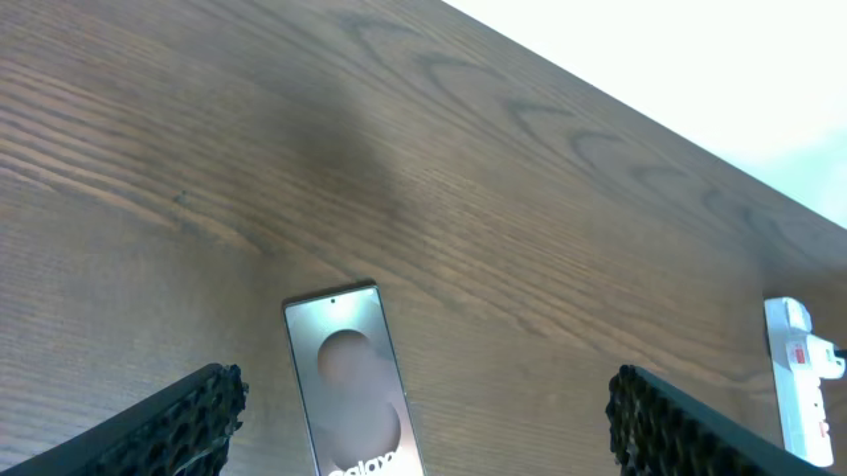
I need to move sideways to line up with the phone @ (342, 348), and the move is sixty-four millimetres to the left.
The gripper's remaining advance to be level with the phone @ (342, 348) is one hundred eighty-five millimetres.
